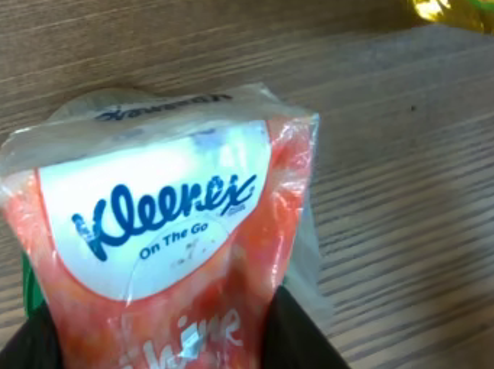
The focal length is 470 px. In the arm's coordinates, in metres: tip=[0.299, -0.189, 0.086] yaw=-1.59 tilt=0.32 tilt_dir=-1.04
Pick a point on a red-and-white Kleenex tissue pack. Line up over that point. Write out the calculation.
Red-and-white Kleenex tissue pack: pixel (165, 222)
Spot straight below the gripper: (175, 316)
Error right in the image ≈ -0.007 m
Error up in the image ≈ 0.028 m
Image right, in the arm's axes = (cos(yaw), sin(yaw)) = (cos(-1.59), sin(-1.59)) = (-0.019, -1.000)
Image up, in the arm's axes = (-sin(yaw), cos(yaw)) = (1.000, -0.019)
Move = error right × image right + error up × image up = -0.007 × (-0.019, -1.000) + 0.028 × (1.000, -0.019) = (0.028, 0.006) m
New position = tip + move = (0.299, -0.189) + (0.028, 0.006) = (0.327, -0.183) m
Distance to move = √(0.028² + 0.006²) = 0.029 m
Lined up already (within 0.02 m)? 0.029 ≥ 0.02, so no
